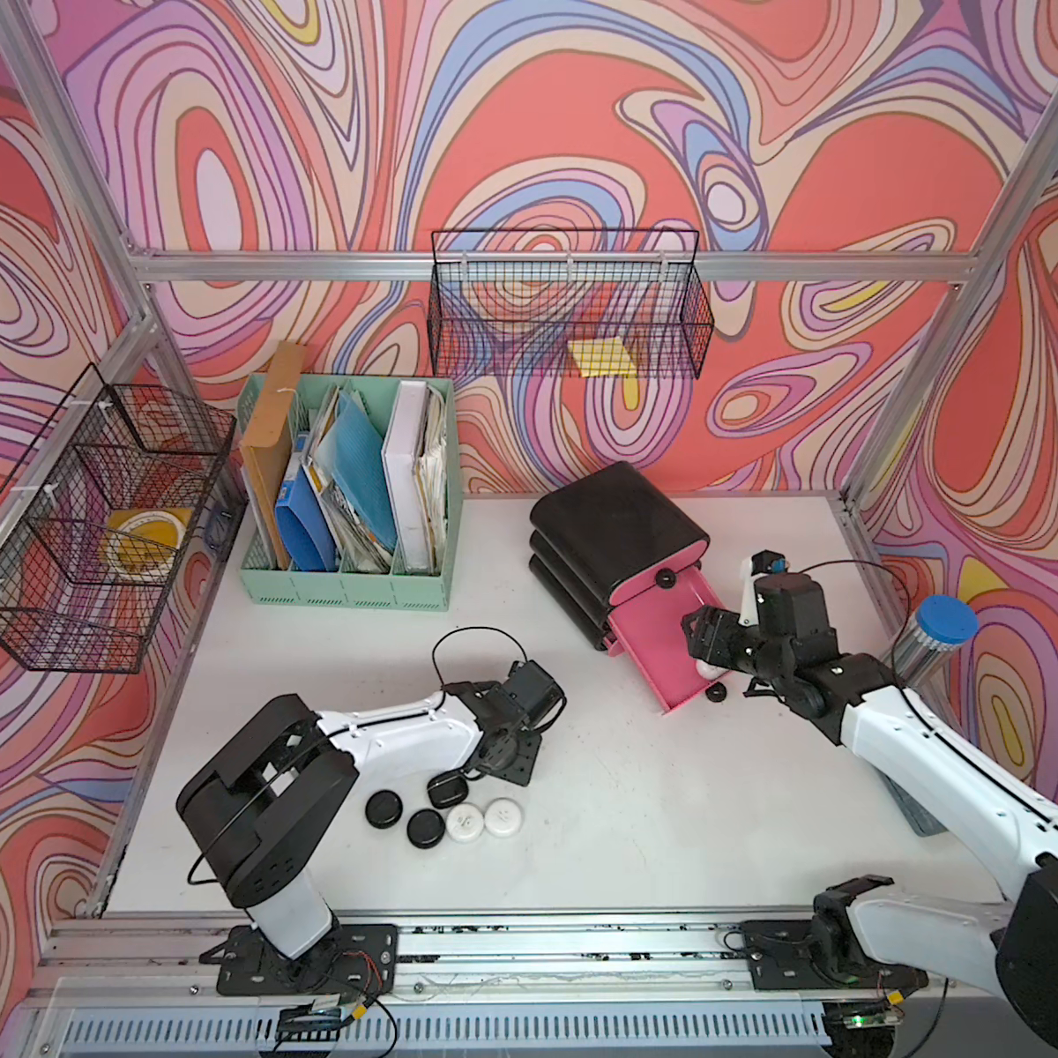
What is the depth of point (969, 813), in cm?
47.4
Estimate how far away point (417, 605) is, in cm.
105.7
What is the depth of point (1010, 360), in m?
0.853
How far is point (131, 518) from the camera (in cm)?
79.4
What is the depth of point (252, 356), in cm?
103.5
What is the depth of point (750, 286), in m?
0.964
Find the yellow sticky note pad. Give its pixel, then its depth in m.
(605, 356), 0.930 m
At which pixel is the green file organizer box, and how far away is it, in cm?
(428, 590), 102.6 cm
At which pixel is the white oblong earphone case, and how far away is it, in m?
(537, 842), 0.838 m
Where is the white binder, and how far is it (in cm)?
(400, 458), 91.6 cm
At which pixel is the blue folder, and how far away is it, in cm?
(308, 535), 95.3 cm
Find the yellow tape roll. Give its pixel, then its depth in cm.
(135, 543), 71.1 cm
